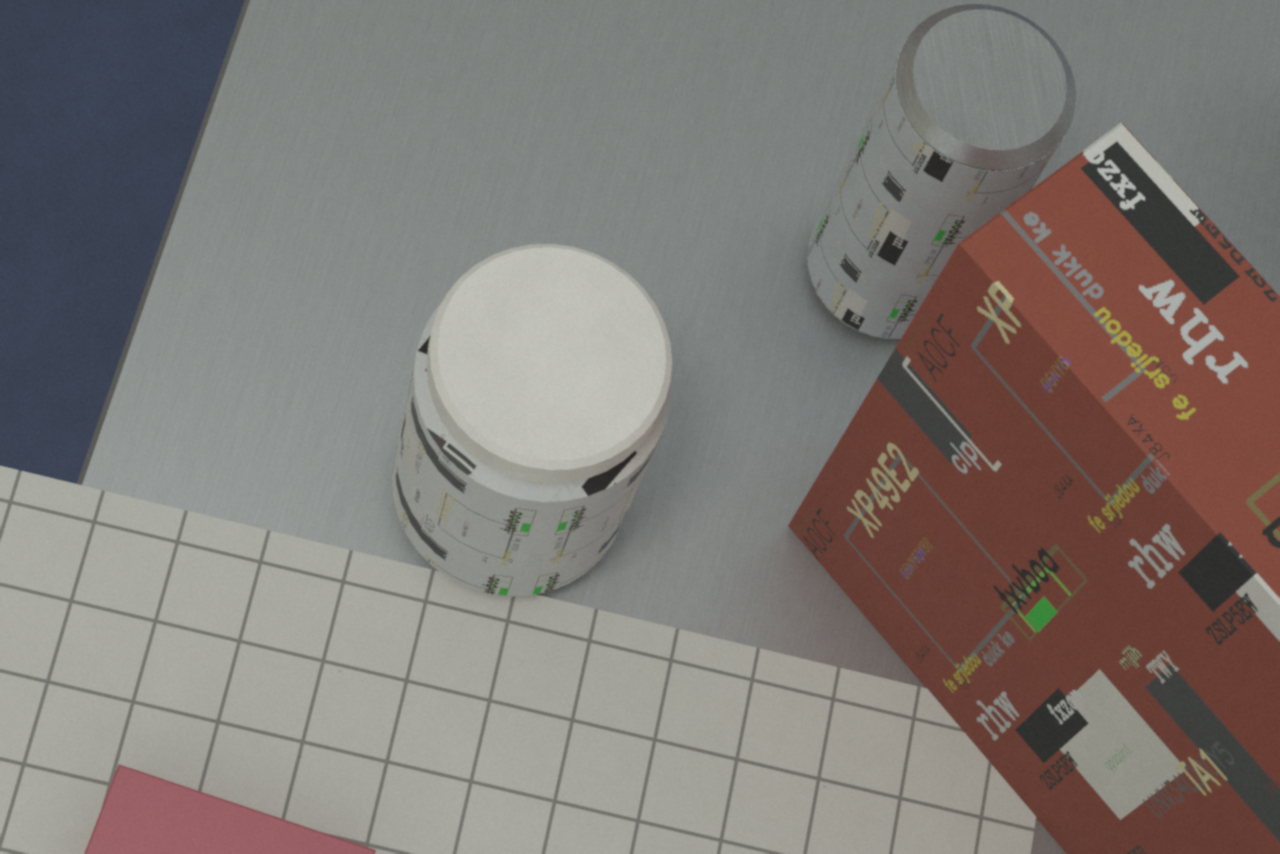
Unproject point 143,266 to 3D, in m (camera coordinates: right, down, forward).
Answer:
(-0.308, -0.100, 1.810)

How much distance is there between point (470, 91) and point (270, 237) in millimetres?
84

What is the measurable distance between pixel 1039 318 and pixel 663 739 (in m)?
0.230

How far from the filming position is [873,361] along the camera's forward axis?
942 millimetres

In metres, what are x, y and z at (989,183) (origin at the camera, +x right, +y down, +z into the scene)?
(0.100, -0.070, 0.834)

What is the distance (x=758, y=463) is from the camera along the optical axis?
924 millimetres

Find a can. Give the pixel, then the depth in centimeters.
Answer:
(938, 160), 82.9 centimeters

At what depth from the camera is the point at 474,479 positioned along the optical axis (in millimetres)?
806

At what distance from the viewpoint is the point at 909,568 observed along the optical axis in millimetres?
860

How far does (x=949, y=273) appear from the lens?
0.731 meters

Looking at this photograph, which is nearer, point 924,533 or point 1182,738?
point 1182,738

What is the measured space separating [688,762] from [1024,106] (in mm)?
222

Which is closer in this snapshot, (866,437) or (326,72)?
(866,437)

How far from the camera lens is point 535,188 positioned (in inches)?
37.26

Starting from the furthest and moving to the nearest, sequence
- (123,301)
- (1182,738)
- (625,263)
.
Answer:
(123,301), (625,263), (1182,738)

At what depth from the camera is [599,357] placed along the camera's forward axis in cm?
80.3

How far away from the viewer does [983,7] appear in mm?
841

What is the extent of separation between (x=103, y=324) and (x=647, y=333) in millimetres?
1040
